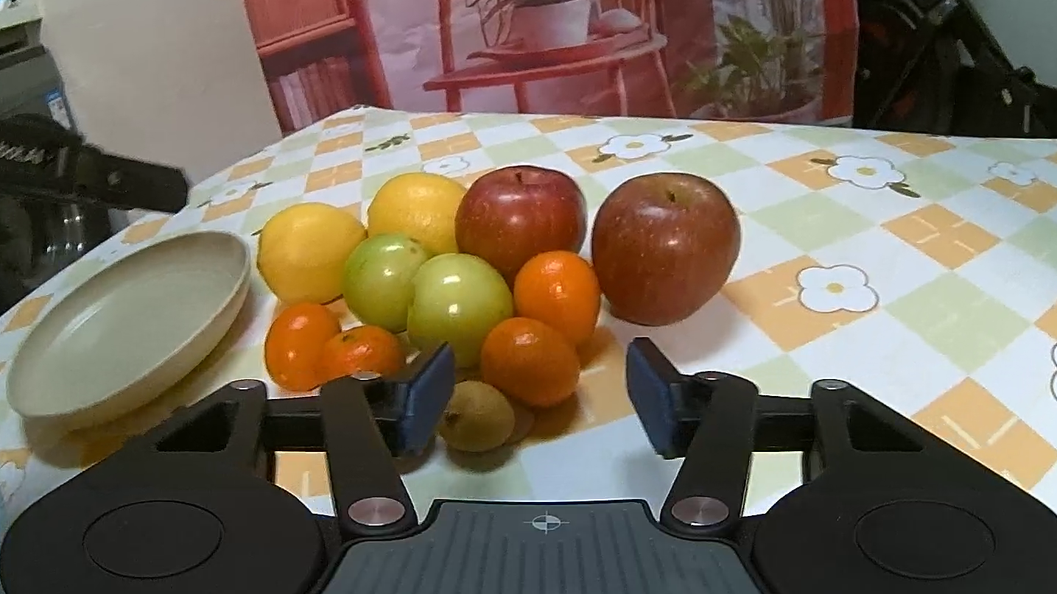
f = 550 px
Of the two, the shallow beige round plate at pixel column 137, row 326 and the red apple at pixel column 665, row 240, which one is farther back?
The shallow beige round plate is farther.
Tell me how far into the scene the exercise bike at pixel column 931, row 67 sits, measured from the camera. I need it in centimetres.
Roughly 96.1 cm.
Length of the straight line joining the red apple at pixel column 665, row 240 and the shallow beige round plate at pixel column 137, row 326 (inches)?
The distance is about 13.0 in.
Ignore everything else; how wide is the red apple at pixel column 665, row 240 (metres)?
The red apple at pixel column 665, row 240: about 0.061 m.
